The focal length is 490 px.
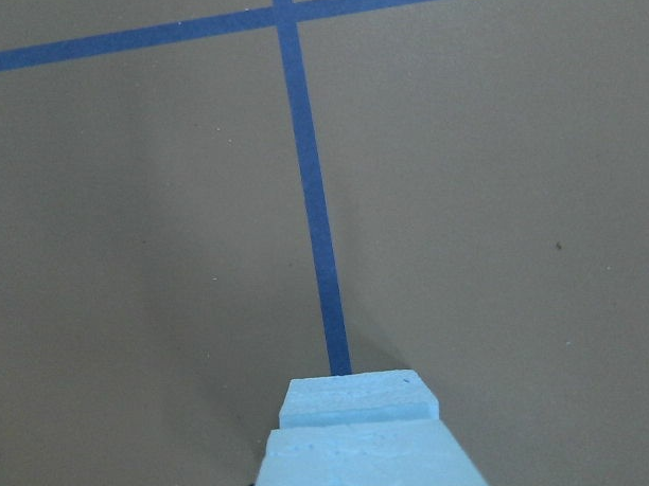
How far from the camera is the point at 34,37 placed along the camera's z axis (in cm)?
24.5

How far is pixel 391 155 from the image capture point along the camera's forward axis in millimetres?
241

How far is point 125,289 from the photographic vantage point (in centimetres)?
23.9

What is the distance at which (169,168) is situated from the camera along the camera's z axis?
241 millimetres

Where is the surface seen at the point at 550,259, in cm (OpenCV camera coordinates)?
(11.0, 0.8, 23.8)

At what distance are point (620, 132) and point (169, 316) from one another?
0.238 meters

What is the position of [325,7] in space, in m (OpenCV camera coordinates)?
(0.000, -0.117, 0.244)

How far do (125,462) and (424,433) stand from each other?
6.22 inches

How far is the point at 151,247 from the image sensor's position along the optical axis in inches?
9.44

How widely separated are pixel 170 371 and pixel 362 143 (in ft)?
0.473

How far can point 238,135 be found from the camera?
24.2 centimetres

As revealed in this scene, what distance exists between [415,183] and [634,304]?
0.121 metres

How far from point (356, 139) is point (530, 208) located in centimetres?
9.1

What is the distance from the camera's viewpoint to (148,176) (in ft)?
0.792

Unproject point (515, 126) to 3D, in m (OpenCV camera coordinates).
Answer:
(0.094, -0.057, 0.241)

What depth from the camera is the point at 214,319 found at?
238 mm

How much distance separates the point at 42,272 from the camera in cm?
24.0

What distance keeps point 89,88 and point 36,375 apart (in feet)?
0.466
